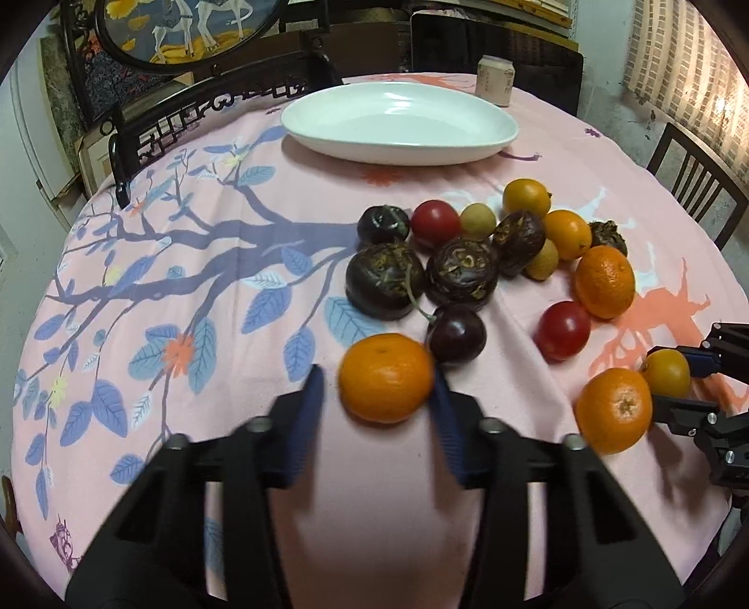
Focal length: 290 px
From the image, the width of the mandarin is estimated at 3.8 centimetres.
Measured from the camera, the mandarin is 10.2 centimetres away.
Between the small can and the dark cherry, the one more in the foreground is the dark cherry.
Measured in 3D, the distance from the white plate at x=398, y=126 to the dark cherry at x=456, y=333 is 27.1 centimetres.
